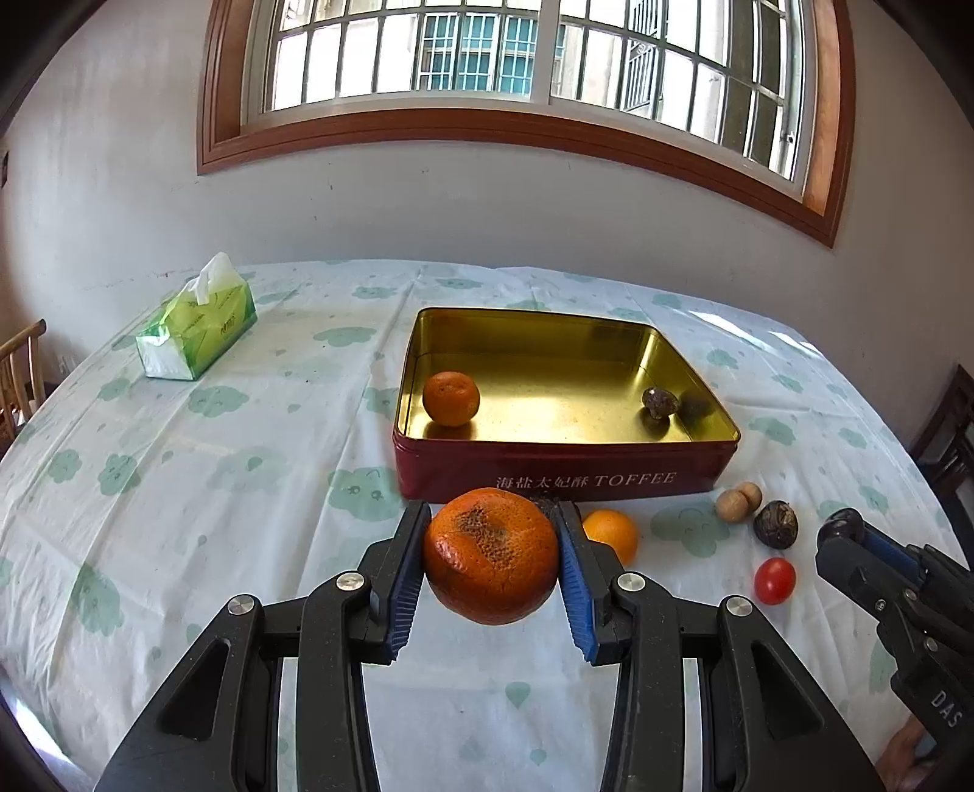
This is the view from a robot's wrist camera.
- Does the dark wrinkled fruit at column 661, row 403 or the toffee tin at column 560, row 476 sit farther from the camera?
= dark wrinkled fruit
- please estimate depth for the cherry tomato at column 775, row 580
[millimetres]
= 161
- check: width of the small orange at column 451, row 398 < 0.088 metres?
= yes
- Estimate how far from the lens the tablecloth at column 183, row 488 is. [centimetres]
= 19.8
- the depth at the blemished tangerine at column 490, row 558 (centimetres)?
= 9.2
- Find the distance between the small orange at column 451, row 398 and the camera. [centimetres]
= 25.6
